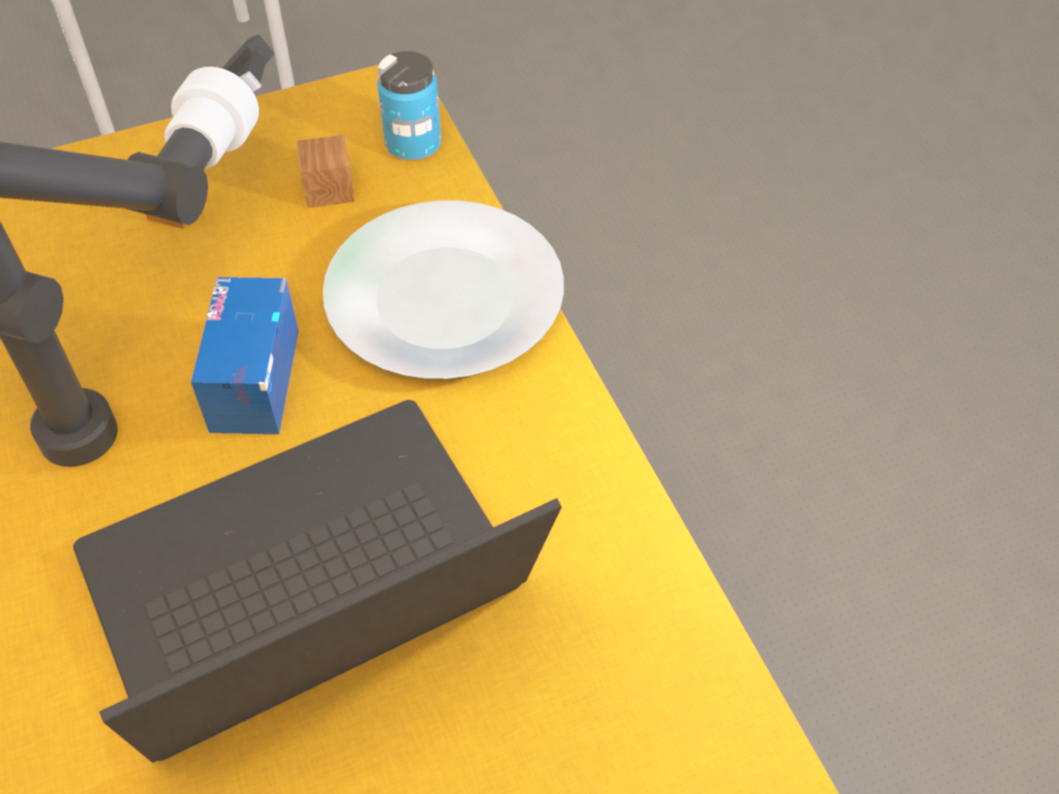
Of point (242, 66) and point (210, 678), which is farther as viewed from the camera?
point (242, 66)

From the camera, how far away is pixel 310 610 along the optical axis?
3.482 ft

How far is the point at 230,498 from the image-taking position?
1132 mm

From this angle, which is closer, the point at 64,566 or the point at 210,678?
the point at 210,678

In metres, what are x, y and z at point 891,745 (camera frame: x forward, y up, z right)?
(1.792, -0.510, 0.529)

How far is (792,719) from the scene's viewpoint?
3.323 feet

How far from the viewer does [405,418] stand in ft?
3.894

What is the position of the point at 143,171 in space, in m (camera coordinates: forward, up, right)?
(1.104, 0.203, -0.347)

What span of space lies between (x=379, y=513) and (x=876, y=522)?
3.785 feet

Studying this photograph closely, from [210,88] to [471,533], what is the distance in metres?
0.513

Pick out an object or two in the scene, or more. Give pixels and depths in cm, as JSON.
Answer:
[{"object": "plate", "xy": [443, 289], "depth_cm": 130.0}, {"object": "block", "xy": [325, 171], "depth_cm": 134.5}]

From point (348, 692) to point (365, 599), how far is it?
21.4cm

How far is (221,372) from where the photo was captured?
3.719 feet

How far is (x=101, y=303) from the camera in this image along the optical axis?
129.5 centimetres

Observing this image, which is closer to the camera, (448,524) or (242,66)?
(448,524)

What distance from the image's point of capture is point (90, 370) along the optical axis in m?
1.240

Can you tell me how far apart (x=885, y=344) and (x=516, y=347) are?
4.013 ft

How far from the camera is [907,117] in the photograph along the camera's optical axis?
264.2 centimetres
